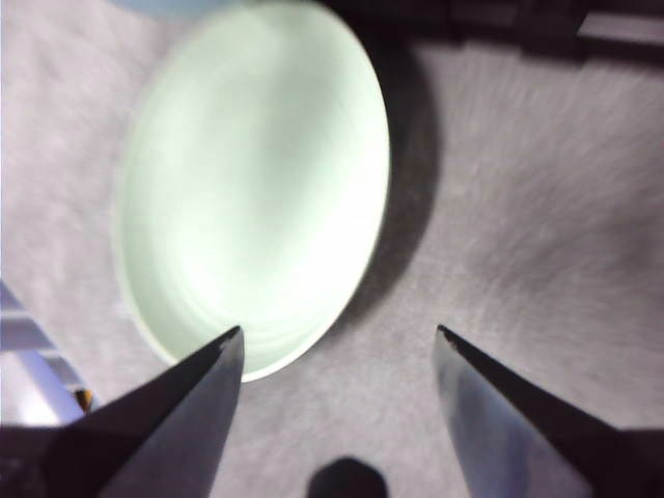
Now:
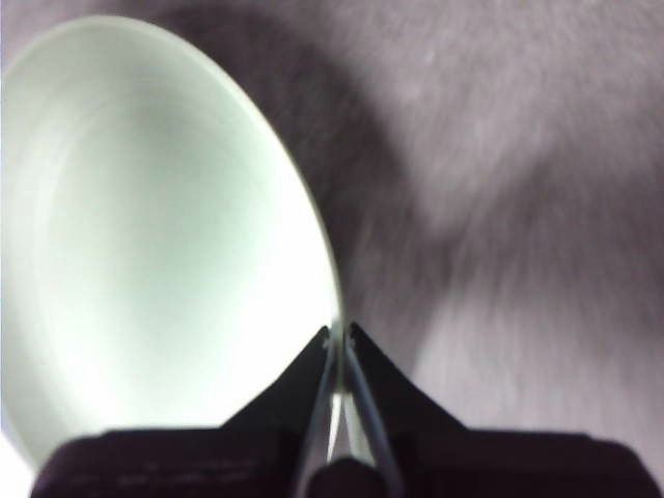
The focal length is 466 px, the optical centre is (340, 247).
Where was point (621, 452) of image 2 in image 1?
on the gripper
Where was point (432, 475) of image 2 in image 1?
on the gripper
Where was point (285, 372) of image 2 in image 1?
on the gripper
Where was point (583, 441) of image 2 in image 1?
on the gripper
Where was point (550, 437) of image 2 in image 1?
on the gripper
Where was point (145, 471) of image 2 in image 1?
on the gripper
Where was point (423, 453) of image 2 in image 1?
on the gripper
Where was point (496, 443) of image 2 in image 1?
on the gripper
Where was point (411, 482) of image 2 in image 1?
on the gripper
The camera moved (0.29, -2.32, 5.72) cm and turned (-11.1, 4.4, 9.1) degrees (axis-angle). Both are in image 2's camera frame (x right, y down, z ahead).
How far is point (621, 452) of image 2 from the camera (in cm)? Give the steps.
Match in image 1: it moves with the camera, so can't triangulate
Estimated depth ~ 5.6 cm
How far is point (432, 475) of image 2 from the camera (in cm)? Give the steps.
Match in image 1: it moves with the camera, so can't triangulate
Estimated depth ~ 5.3 cm
